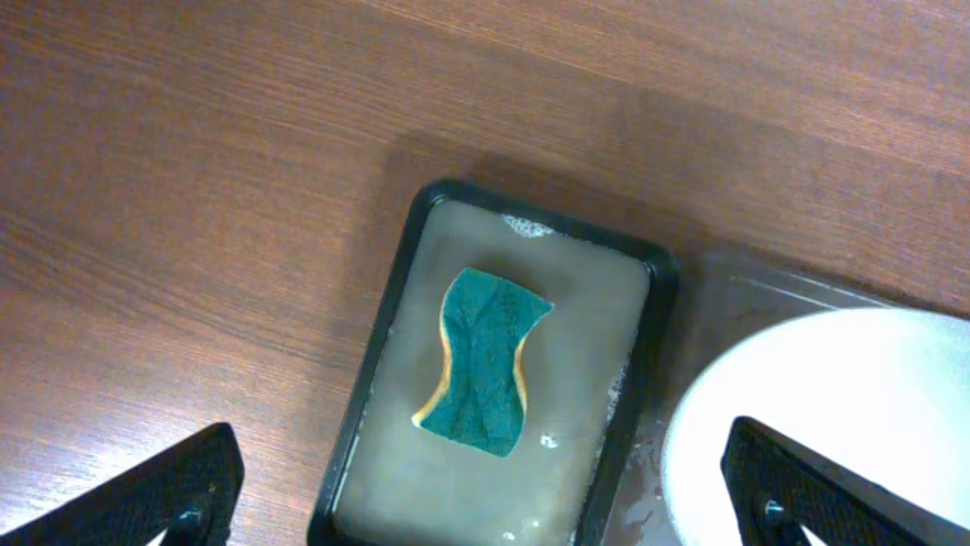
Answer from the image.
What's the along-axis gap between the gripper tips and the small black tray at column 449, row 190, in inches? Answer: 11.0 in.
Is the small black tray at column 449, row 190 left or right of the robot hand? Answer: The small black tray at column 449, row 190? left.
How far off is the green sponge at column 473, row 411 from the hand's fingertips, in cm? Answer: I estimate 23.9 cm.
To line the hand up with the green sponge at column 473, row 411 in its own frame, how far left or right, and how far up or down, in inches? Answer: The in-plane displacement from the gripper axis to the green sponge at column 473, row 411 amounts to 0.3 in to the left and 6.1 in down.
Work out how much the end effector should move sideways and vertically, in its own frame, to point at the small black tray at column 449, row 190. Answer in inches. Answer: It's 1.1 in to the left and 1.2 in down.
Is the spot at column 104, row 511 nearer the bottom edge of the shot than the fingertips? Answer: Yes.
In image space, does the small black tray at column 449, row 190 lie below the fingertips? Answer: No.
